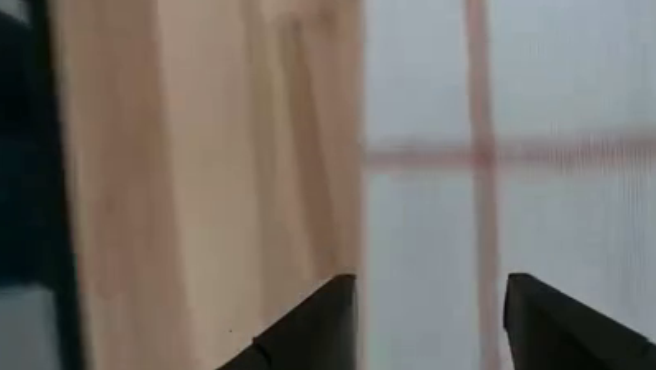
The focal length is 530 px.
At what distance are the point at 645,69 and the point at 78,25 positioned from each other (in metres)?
0.20

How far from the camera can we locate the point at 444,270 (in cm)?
14.8

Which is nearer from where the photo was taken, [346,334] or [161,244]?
[346,334]

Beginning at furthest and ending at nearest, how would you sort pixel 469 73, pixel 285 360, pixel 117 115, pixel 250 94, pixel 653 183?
pixel 117 115 > pixel 250 94 > pixel 469 73 > pixel 653 183 > pixel 285 360

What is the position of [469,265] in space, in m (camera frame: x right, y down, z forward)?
(0.039, 0.022, 0.145)

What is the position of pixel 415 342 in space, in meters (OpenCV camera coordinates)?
(0.025, 0.046, 0.152)

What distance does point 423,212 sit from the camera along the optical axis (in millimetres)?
152

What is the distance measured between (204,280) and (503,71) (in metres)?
0.12

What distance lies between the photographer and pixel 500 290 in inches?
5.54

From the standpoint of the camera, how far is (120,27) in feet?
0.69

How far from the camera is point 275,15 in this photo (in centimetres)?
17.6

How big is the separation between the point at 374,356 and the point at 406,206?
46mm

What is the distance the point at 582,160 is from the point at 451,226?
39 mm

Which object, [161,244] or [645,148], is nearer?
[645,148]

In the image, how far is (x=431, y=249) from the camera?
0.15 meters

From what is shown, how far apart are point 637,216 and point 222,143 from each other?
0.13 metres

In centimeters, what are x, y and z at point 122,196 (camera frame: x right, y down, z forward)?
(-7.5, 0.4, 20.8)

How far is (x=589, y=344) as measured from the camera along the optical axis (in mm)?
70

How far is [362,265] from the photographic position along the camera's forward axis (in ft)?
0.53

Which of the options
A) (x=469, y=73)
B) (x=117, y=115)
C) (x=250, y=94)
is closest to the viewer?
(x=469, y=73)

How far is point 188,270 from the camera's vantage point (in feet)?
0.63

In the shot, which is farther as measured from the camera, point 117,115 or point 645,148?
point 117,115

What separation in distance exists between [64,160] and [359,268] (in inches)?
5.19
